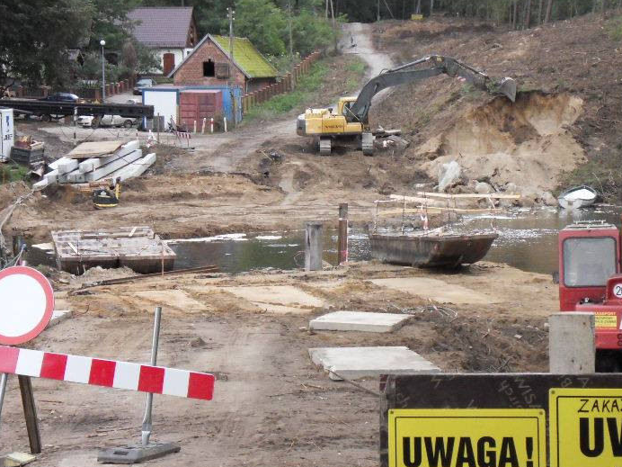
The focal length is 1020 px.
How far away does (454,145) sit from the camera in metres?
48.9

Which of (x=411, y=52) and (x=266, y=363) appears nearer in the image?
(x=266, y=363)

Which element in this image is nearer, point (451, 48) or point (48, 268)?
point (48, 268)

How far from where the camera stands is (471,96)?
50.7m

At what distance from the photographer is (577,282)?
13983 mm

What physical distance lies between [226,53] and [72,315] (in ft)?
167

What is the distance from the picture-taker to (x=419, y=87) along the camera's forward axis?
187ft

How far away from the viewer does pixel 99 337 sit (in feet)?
46.5

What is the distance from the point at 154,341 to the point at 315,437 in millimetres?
1608

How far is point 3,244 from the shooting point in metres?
33.1

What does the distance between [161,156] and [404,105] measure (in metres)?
14.7

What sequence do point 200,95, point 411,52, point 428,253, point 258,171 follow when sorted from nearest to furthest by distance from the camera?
point 428,253
point 258,171
point 200,95
point 411,52

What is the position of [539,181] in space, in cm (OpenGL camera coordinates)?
(1025, 234, -4574)

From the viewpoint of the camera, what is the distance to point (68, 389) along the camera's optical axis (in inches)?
431

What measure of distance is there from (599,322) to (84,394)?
239 inches

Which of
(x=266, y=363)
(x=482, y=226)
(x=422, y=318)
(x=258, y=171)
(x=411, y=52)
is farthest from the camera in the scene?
(x=411, y=52)

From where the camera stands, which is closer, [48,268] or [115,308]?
[115,308]

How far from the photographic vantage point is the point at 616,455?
12.8ft

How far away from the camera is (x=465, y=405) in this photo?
3.94 meters

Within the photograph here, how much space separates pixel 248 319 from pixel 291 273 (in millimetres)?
8301

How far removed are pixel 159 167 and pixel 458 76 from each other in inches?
595

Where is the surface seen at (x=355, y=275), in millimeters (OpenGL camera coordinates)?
(1060, -1006, -24389)

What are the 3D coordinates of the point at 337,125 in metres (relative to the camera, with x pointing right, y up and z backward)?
(1.24, 5.03, -47.75)
